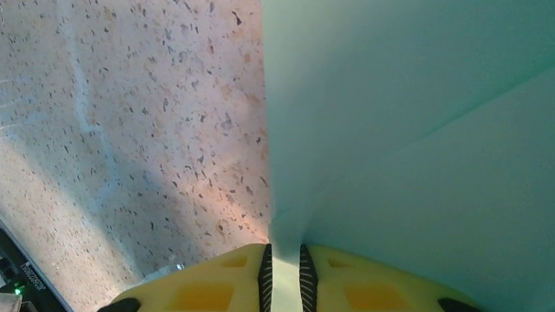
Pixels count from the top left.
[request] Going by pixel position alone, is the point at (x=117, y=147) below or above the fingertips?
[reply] above
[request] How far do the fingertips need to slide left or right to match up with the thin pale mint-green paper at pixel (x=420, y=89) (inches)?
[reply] right 0.9
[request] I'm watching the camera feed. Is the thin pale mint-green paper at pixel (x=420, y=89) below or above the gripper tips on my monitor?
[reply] above
